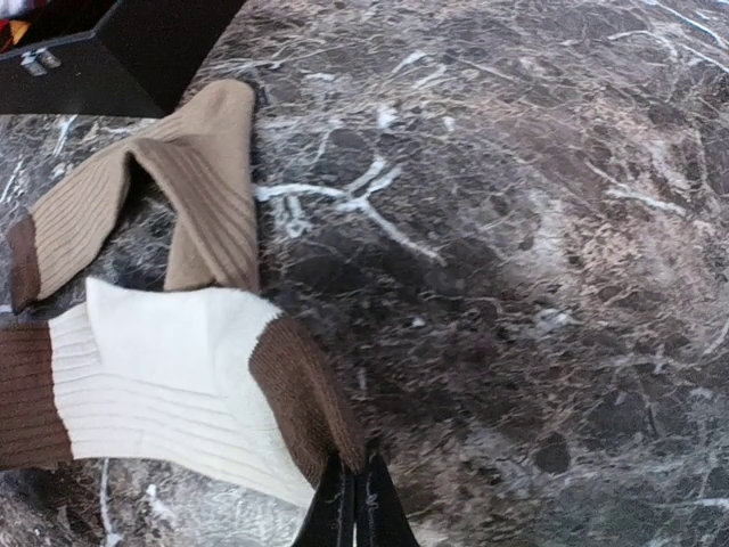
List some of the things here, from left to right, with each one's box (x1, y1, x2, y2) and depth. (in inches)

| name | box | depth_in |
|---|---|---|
| black box | [0, 0, 245, 117] | 6.4 |
| tan sock | [0, 279, 366, 507] | 6.0 |
| tan sock | [8, 81, 259, 312] | 6.7 |

